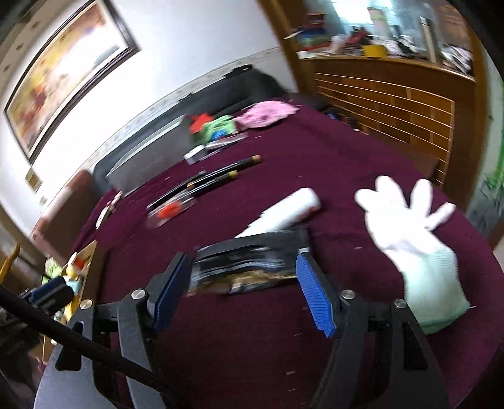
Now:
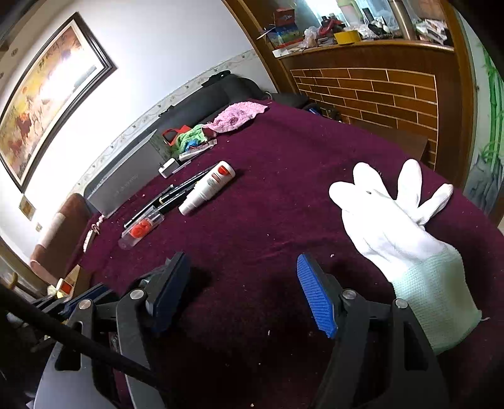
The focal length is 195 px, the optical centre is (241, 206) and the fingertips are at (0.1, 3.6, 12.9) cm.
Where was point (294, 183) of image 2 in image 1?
[323, 185]
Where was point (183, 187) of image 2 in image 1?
[216, 175]
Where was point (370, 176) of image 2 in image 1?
[391, 188]
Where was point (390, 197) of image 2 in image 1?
[407, 207]
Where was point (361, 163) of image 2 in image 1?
[383, 176]
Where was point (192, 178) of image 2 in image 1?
[226, 167]
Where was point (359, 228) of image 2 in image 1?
[381, 227]
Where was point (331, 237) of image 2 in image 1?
[357, 233]
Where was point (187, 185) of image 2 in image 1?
[221, 173]
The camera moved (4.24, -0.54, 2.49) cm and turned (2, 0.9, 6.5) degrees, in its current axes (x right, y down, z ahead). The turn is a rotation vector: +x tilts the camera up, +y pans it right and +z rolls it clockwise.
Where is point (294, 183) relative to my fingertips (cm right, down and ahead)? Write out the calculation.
Match in image 1: (323, 185)
Lens distortion: too large to triangulate
Depth ≈ 21.9 cm
Right of the camera ≈ 6.1 cm
Down from the camera ≈ -2.7 cm
Offset = (right, down, depth) - fingertips = (6.1, -2.7, 21.9) - (0.1, 3.6, 12.9) = (6.0, -6.3, 9.0) cm
Between the fingers? no
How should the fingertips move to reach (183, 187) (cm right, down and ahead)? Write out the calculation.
Match in image 1: (216, 175)
Lens distortion: small
Corrected for the turn = (216, 175) rotated by (-2, -0.9, -6.5) degrees = (210, 185)
Shift in x = 210 - 183 = 27 px
Pixels from centre = 210 - 241 = -31 px
Depth = (focal length × move right - pixels from centre × move ahead) / shift = (195 × 4.24 - (-31) × 2.49) / 27 = (826.8 - (-77.19)) / 27 = 903.99 / 27 = 33.5 cm
Right of the camera ≈ -10.5 cm
Down from the camera ≈ -3.4 cm
Offset = (right, down, depth) - fingertips = (-10.5, -3.4, 33.5) - (0.1, 3.6, 12.9) = (-10.6, -7.0, 20.6) cm
Between the fingers? no
